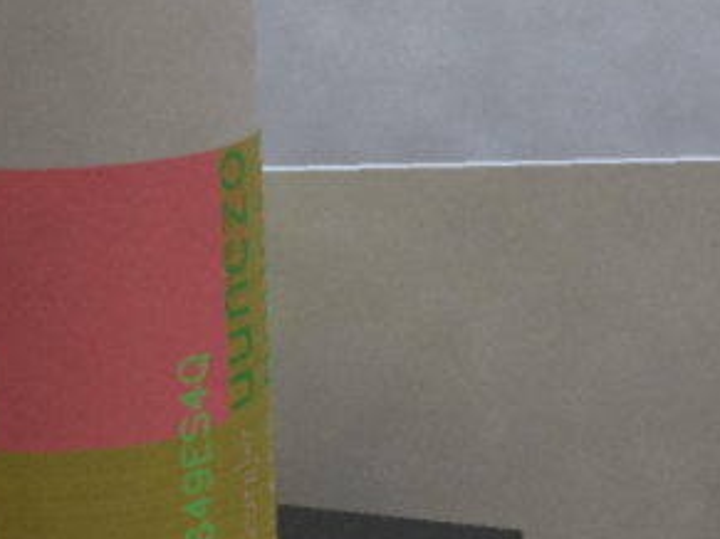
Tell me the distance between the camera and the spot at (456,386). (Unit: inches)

About 27.7 inches.

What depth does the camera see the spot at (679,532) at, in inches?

About 28.2 inches.

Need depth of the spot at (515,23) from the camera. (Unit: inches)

About 42.4 inches.

